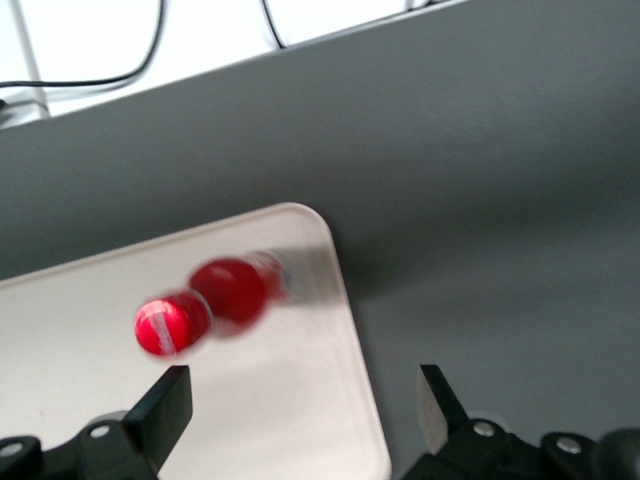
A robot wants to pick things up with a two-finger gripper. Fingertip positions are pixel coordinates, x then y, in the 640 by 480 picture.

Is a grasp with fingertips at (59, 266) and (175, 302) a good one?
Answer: No

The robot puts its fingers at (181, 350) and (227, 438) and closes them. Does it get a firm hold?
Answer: No

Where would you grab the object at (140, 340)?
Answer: [[188, 262], [231, 351]]

